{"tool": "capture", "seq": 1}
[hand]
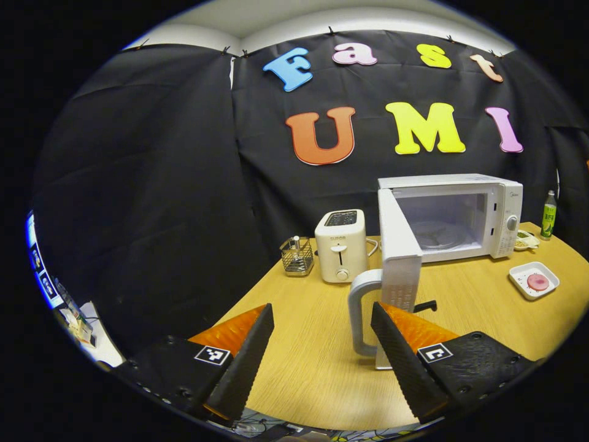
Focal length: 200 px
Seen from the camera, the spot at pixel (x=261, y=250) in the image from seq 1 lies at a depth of 0.99 m.
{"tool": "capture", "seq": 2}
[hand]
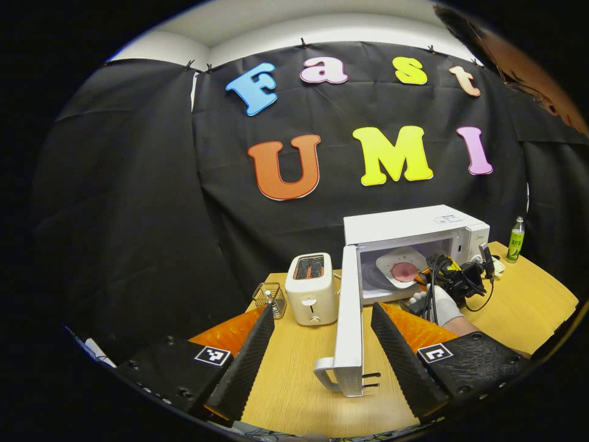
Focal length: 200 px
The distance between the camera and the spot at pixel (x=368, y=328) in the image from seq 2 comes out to 0.43 m.
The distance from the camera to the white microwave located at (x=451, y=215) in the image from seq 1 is 0.52 m.
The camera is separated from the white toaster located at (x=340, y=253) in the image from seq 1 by 0.45 m.
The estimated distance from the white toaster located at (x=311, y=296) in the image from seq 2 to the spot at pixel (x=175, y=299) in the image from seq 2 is 0.64 m.
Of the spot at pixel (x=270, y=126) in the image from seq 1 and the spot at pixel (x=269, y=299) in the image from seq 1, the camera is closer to the spot at pixel (x=269, y=299) in the image from seq 1.
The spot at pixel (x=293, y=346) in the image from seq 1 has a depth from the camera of 0.30 m.
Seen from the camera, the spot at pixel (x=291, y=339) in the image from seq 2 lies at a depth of 0.45 m.
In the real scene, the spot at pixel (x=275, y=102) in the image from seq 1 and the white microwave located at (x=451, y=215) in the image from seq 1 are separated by 0.96 m, point to point.
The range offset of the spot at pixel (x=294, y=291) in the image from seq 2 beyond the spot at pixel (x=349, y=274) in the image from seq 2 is 0.13 m.
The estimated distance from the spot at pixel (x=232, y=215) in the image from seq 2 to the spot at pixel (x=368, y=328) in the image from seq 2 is 0.74 m.
